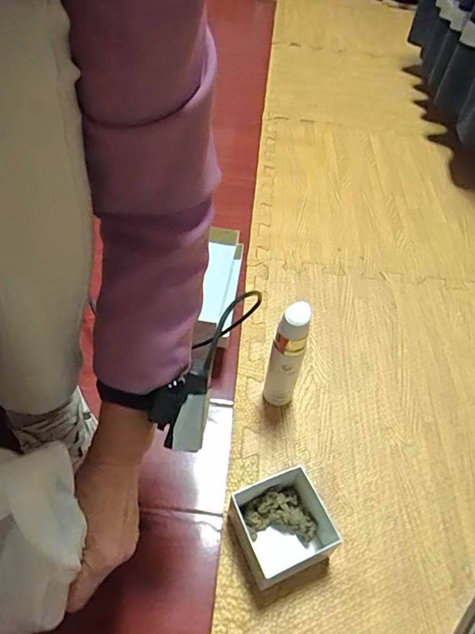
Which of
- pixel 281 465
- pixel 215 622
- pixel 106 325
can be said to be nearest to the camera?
pixel 106 325

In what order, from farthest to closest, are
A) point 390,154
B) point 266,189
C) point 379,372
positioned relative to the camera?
point 390,154, point 266,189, point 379,372

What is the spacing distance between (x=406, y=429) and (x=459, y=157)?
2.342 feet

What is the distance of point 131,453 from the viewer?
0.374 meters

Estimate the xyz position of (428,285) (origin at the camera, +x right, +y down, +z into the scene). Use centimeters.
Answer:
(33.2, -5.4, 77.5)

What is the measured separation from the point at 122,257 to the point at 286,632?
0.394 metres

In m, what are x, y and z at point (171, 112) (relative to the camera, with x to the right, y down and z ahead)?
(-0.040, -0.125, 0.273)

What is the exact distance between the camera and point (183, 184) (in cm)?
31.0

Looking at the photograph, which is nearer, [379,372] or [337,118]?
[379,372]

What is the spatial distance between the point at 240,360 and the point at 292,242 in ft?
0.920

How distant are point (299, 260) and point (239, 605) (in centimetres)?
53.1

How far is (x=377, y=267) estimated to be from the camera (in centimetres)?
79.2

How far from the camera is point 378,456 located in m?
0.567

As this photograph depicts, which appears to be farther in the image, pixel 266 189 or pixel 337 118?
pixel 337 118

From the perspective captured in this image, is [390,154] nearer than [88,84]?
No

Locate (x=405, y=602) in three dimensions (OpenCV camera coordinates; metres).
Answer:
(0.174, 0.295, 0.464)

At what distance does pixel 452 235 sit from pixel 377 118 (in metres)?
0.491

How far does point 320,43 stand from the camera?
1.462 metres

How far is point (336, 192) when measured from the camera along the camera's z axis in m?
0.929

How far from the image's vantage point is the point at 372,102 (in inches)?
49.14

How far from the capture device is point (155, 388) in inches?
14.05

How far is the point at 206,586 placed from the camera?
465mm

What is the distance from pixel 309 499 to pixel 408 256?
1.670 feet
